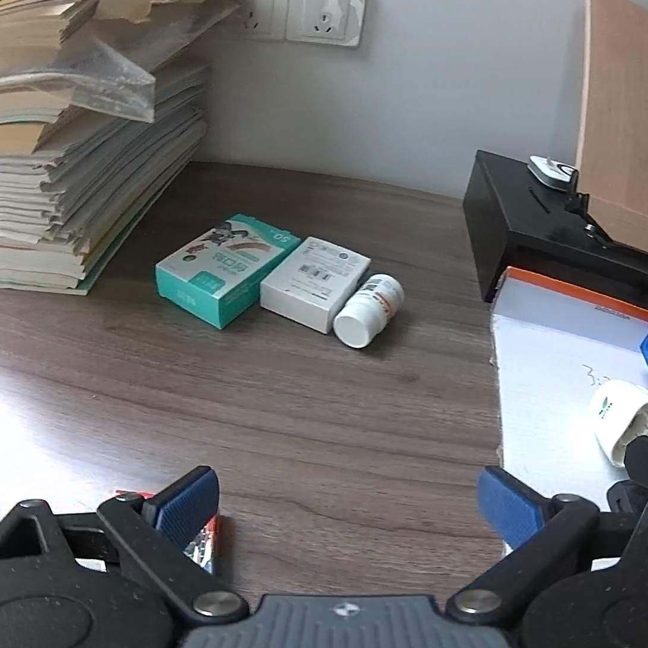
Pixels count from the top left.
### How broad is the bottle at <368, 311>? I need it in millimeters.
About 33 millimeters, judging by the image.

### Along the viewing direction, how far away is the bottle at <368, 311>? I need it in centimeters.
It's 31.0 centimeters away.

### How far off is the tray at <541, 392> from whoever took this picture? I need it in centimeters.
31.9 centimeters, roughly.

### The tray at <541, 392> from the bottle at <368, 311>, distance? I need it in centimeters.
14.7 centimeters

